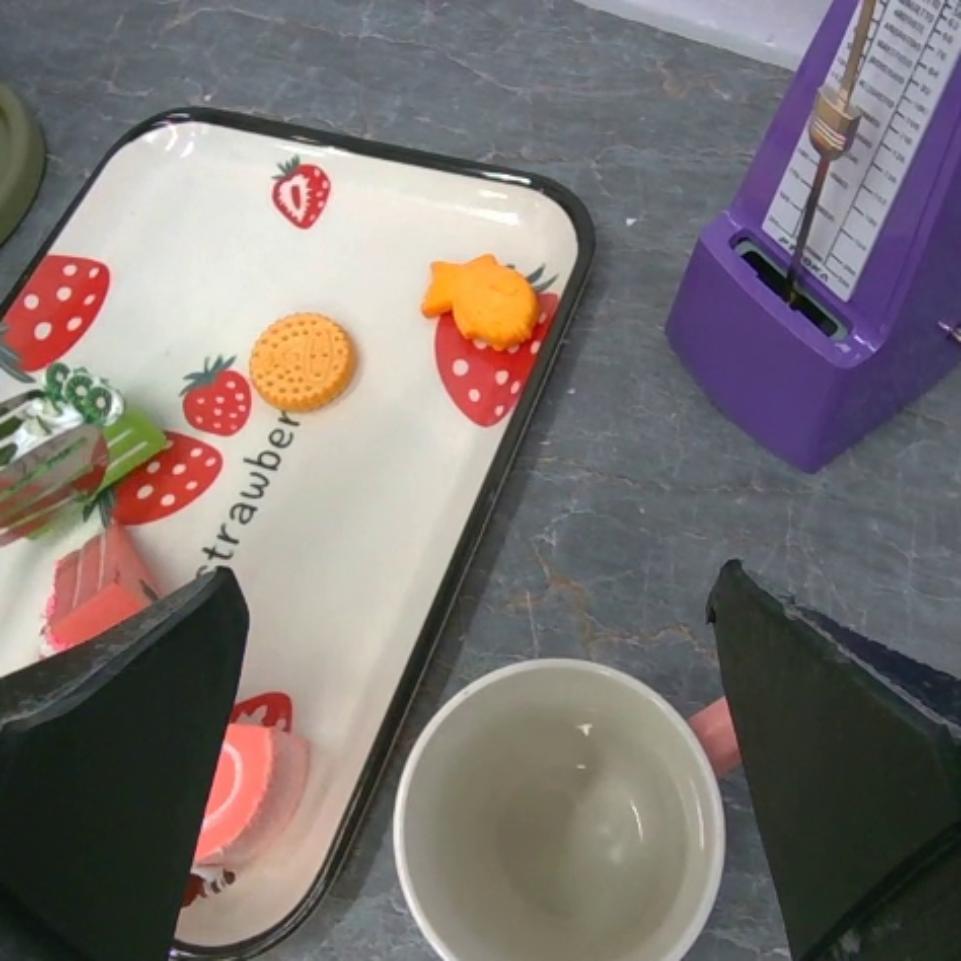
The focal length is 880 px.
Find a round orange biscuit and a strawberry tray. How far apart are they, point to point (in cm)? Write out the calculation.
Round orange biscuit: at (303, 353), depth ~ 39.2 cm
Strawberry tray: at (248, 222), depth ~ 44.1 cm
Gap in the image plane ~ 8.4 cm
Depth gap = 44.1 - 39.2 = 4.9 cm
Straight-line distance = sqrt(gap in the image plane**2 + depth gap**2) = sqrt(8.4**2 + 4.9**2) = 9.7 cm
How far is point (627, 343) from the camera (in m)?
0.389
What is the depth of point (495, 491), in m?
0.355
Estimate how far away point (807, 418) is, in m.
0.329
